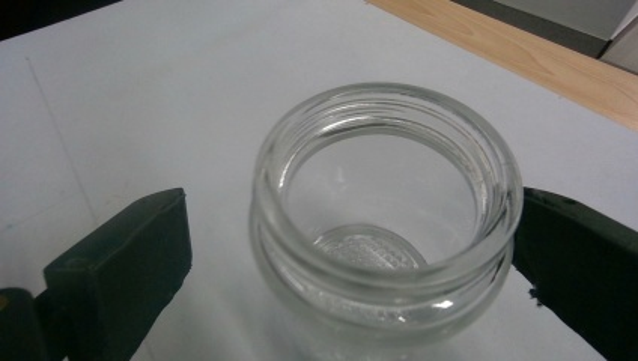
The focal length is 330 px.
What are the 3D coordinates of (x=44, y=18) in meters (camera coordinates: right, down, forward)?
(-0.289, -0.172, 0.344)

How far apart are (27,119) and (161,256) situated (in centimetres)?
26.7

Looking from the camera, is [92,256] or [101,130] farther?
[101,130]

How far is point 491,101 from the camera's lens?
24.0 centimetres

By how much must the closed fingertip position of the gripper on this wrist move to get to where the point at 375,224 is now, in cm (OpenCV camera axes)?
(2.4, 1.7, 7.4)

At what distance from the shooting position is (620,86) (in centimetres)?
25.7

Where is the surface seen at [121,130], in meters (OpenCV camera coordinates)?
(-0.144, -0.038, 0.238)

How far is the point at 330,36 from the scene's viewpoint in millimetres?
301

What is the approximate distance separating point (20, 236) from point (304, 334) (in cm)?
17.5

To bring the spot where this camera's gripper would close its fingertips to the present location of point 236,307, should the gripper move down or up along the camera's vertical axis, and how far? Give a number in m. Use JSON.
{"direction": "down", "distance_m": 0.053}

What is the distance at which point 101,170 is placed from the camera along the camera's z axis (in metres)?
0.21

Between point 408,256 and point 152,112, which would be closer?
point 408,256

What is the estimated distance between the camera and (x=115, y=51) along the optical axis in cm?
29.7

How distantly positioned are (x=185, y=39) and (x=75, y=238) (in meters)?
0.20

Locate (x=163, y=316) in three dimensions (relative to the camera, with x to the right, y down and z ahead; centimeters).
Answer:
(-7.5, 6.5, 15.7)

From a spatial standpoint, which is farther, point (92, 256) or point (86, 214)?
point (86, 214)

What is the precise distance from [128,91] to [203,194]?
13.4 cm

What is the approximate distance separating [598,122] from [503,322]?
16.6 centimetres

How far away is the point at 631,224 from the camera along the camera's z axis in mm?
173

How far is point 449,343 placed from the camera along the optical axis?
0.14 meters

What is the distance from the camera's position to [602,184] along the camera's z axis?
190 mm

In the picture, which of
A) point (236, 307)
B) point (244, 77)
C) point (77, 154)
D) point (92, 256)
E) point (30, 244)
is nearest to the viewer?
point (92, 256)

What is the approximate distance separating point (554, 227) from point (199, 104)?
23.9 cm

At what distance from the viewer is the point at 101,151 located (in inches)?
8.88

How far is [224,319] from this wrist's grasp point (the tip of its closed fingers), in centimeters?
8.9

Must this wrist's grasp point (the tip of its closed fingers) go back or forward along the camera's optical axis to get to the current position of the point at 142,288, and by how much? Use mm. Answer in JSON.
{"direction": "back", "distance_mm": 47}

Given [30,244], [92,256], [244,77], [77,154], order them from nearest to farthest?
[92,256] → [30,244] → [77,154] → [244,77]
